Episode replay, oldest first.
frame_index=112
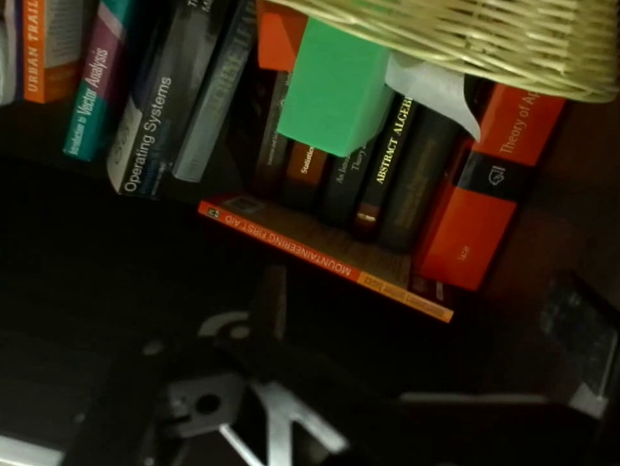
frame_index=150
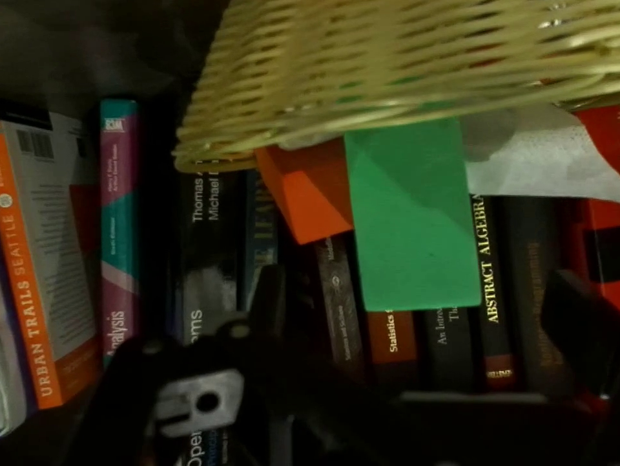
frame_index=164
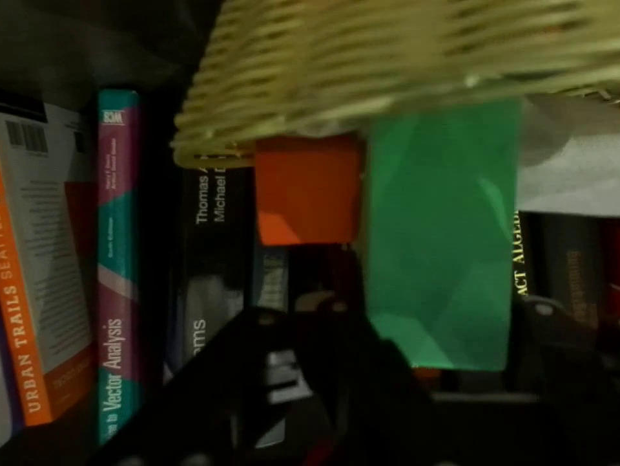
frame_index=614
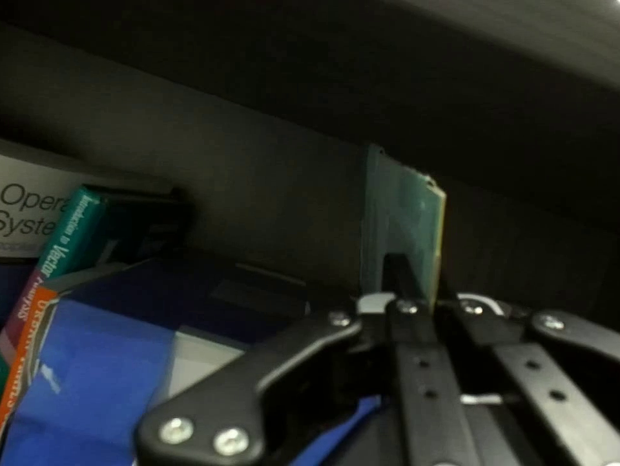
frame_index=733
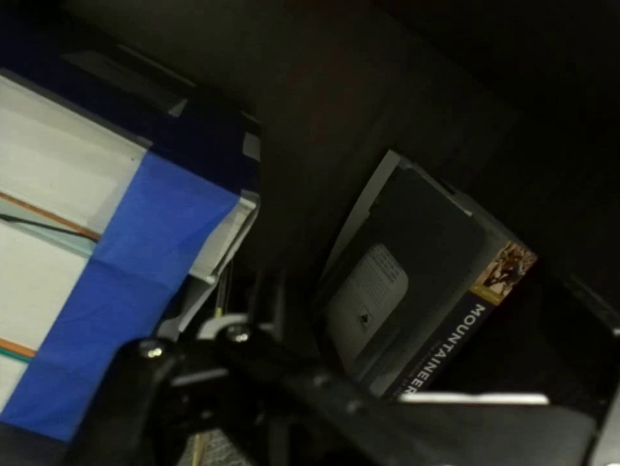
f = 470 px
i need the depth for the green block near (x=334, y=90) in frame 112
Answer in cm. 22.5 cm
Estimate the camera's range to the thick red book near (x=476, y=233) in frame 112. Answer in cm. 35.5 cm
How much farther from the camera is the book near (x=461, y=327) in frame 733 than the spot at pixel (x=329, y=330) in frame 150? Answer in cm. 8.5 cm
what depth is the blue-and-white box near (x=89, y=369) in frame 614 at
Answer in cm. 25.2 cm
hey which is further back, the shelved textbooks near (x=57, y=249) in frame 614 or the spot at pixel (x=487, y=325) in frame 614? the shelved textbooks near (x=57, y=249) in frame 614
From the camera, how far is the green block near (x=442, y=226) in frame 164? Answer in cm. 12.7 cm
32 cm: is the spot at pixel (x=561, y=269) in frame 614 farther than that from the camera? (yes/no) yes
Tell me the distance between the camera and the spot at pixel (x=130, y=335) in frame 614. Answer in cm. 25.8 cm
